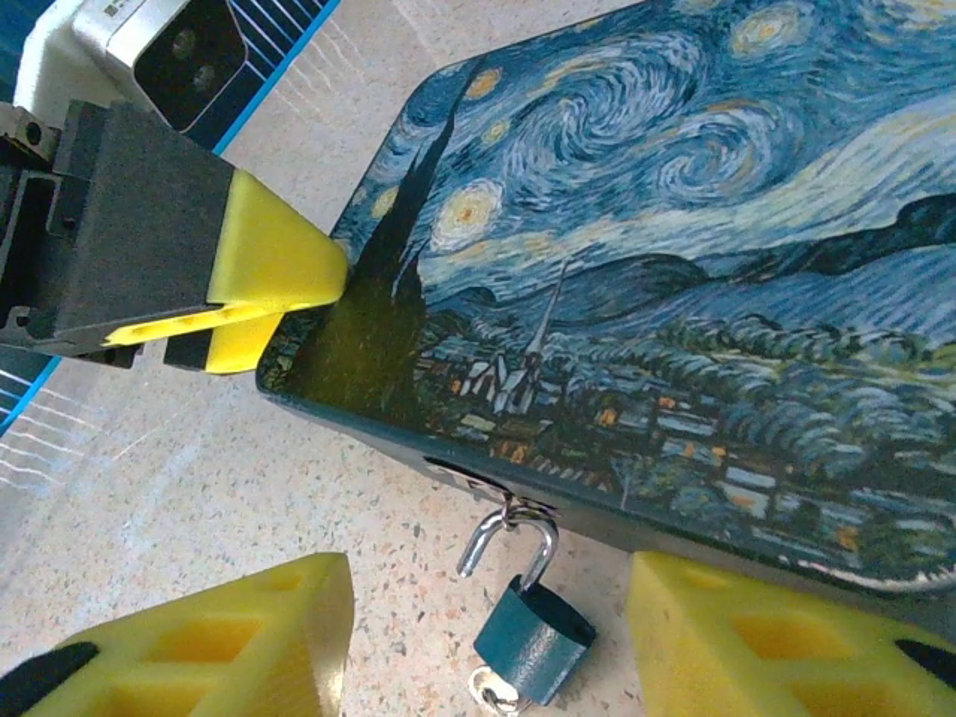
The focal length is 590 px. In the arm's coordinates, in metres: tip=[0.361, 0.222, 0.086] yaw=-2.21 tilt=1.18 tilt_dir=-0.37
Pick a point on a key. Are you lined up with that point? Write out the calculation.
Key: pixel (493, 692)
Spot straight below the gripper: (492, 583)
Error right in the picture ≈ -0.048 m
Error up in the picture ≈ -0.004 m
Picture right, in the arm's axes = (cos(yaw), sin(yaw)) = (cos(-2.21), sin(-2.21)) = (-0.597, -0.803)
Picture up, in the arm's axes = (-sin(yaw), cos(yaw)) = (0.803, -0.597)
Move = error right · picture right + error up · picture up = -0.048 · (-0.597, -0.803) + (-0.004) · (0.803, -0.597) = (0.025, 0.041) m
New position = tip + move = (0.361, 0.222) + (0.025, 0.041) = (0.386, 0.263) m
Length of the move = √(0.025² + 0.041²) = 0.048 m
Lined up (within 0.02 m)? 0.048 ≥ 0.02, so no
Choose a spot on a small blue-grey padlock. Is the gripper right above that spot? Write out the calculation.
Small blue-grey padlock: pixel (538, 635)
Spot straight below the gripper: (492, 583)
Error right in the picture ≈ -0.022 m (as if seen from straight overhead; perspective puts the point's pixel right of the landing spot)
Error up in the picture ≈ 0.004 m
Picture right, in the arm's axes = (cos(yaw), sin(yaw)) = (cos(-2.21), sin(-2.21)) = (-0.597, -0.803)
Picture up, in the arm's axes = (-sin(yaw), cos(yaw)) = (0.803, -0.597)
Move = error right · picture right + error up · picture up = -0.022 · (-0.597, -0.803) + 0.004 · (0.803, -0.597) = (0.016, 0.015) m
New position = tip + move = (0.361, 0.222) + (0.016, 0.015) = (0.377, 0.237) m
Length of the move = √(0.016² + 0.015²) = 0.022 m
Lined up (within 0.02 m)? 0.022 ≥ 0.02, so no
